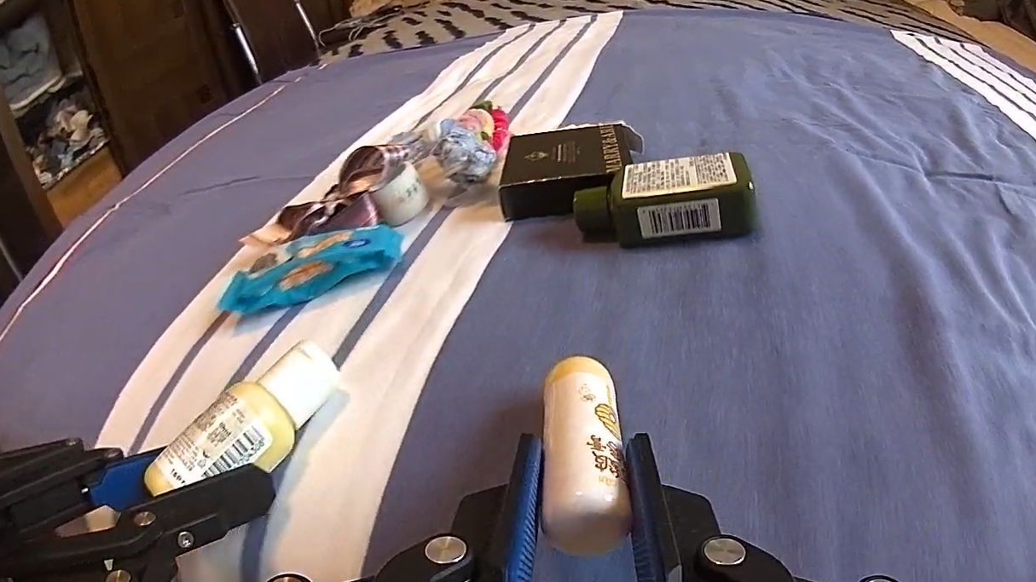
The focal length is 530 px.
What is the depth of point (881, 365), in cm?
16.3
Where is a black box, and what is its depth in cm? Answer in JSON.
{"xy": [558, 172], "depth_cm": 26.6}
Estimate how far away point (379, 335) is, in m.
0.212
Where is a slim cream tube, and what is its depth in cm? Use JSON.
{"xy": [584, 446], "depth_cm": 11.4}
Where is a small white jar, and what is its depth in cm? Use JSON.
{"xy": [402, 193], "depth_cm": 28.2}
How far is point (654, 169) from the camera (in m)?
0.236
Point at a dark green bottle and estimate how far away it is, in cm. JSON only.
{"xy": [678, 198], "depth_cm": 21.7}
